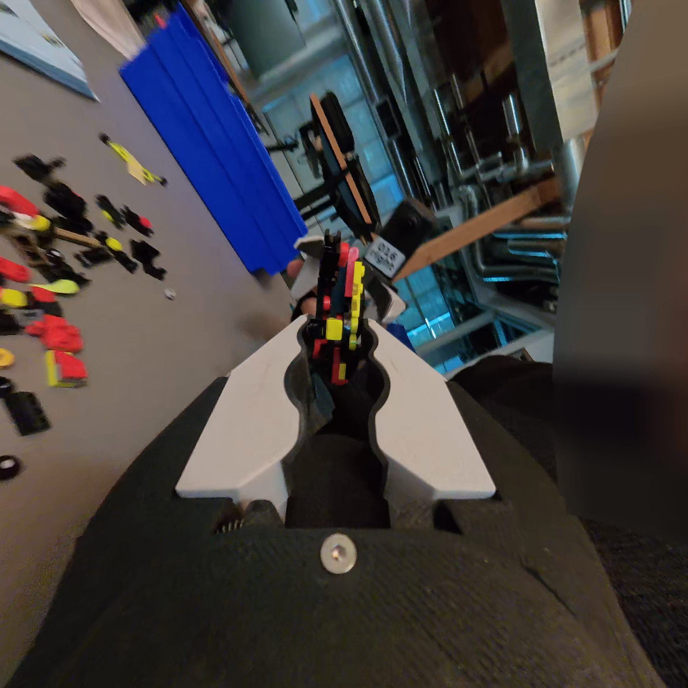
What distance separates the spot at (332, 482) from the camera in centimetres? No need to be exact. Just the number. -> 27
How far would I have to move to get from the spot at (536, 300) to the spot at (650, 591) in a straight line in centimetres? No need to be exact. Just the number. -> 402
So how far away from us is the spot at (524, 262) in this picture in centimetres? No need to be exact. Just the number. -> 343
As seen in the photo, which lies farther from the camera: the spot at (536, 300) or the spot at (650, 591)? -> spot at (536, 300)
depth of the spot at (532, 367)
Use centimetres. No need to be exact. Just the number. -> 36
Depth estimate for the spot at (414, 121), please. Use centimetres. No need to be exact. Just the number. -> 458
